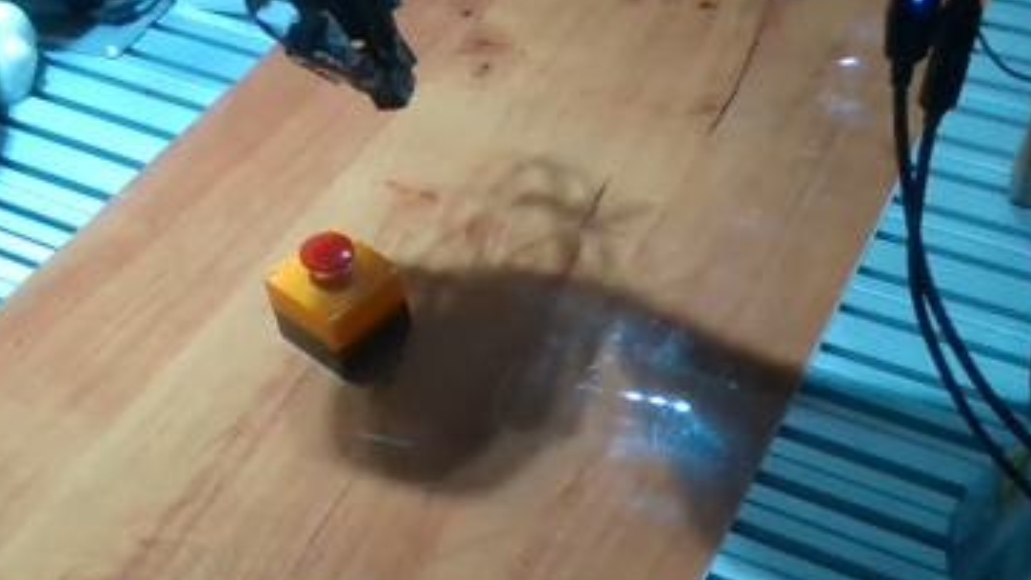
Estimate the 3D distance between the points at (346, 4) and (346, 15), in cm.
0.7
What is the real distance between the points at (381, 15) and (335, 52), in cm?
6.5
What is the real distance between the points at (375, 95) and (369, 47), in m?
0.04
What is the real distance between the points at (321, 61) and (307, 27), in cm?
2.6
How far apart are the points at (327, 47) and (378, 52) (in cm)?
5.9
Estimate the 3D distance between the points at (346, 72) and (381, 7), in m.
0.05
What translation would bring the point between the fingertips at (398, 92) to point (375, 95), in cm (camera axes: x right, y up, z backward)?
-1.2, -0.6, 2.2
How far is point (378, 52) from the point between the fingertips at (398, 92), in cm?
4.9
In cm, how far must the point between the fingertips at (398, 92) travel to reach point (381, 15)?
5.7
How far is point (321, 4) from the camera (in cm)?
75.6
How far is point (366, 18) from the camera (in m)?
0.79
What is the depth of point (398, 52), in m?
0.84
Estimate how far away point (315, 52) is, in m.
0.76
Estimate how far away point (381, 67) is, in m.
0.82
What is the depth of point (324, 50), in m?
0.75
